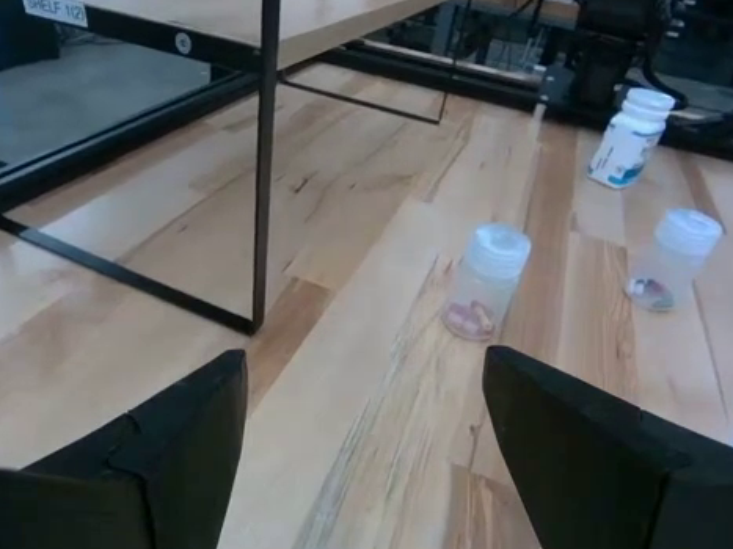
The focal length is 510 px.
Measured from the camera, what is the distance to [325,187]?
425 mm

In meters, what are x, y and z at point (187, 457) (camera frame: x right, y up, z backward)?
(-0.025, -0.026, -0.069)

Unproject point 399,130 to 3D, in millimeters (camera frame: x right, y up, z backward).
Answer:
(34, 155, -557)

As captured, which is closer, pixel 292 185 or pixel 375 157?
pixel 292 185

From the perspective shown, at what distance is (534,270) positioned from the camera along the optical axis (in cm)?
37.5

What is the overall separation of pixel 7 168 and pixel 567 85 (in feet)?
2.13

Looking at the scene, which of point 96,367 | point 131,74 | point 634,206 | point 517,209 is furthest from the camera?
point 131,74

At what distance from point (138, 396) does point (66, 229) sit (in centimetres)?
15.6

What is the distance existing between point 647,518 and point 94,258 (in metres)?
0.32

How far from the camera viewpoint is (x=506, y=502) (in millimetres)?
221

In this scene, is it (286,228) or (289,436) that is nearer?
(289,436)

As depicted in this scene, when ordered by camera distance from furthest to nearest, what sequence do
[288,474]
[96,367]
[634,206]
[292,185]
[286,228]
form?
1. [634,206]
2. [292,185]
3. [286,228]
4. [96,367]
5. [288,474]

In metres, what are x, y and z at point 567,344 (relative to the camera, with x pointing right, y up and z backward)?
(0.119, -0.042, -0.314)

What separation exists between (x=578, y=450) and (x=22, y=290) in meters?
0.29

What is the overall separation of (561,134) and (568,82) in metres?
0.12

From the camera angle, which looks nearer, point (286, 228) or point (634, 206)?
point (286, 228)

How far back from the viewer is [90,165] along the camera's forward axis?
386 millimetres

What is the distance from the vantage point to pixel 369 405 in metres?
0.25

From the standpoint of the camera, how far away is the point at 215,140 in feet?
1.53

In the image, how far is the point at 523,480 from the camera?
0.09 meters

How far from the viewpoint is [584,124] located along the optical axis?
2.163 ft

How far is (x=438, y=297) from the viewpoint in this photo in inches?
12.98

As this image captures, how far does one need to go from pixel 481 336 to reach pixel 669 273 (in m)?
0.14
